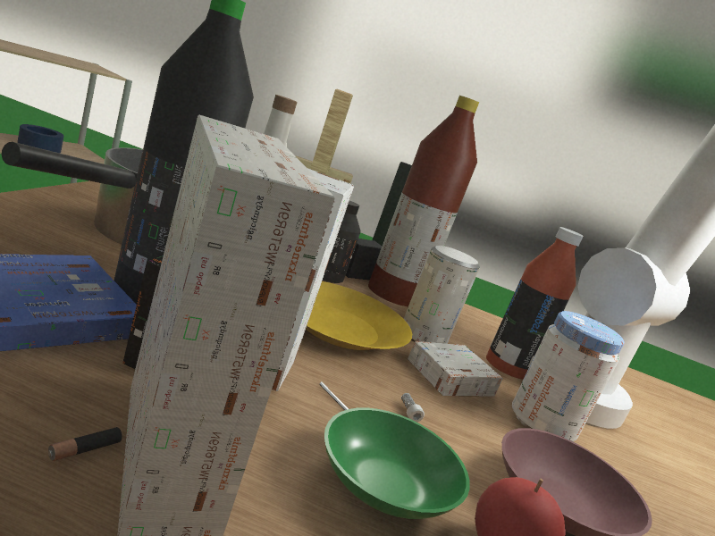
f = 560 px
Tell me whether the surface at column 62, row 405 is closer to the camera than the can at column 441, row 294. (Y/N)
Y

Taking depth into account, what's the distance between the box at column 454, row 369 and the jar at column 567, row 375? No need to be exact. Reply in plain English.
They're about 5 in apart.

Range to the jar at column 567, row 375? No need to be exact. Reply in plain English.
23 in, roughly.

Work out how far the box at column 454, row 369 is from the camera's viewpoint. No need to be exact. Reply in plain English.
Estimated at 25 in.

